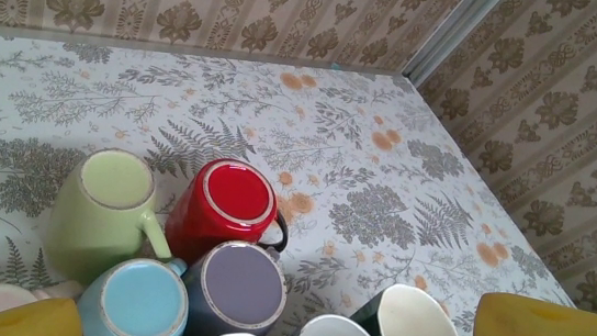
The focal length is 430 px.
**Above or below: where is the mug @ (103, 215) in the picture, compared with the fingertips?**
In the picture, the mug @ (103, 215) is above the fingertips.

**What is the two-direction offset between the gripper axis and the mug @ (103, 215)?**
The gripper should go 121 mm left and 98 mm down.

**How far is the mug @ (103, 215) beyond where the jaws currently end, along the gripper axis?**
Roughly 187 mm ahead of the tips.

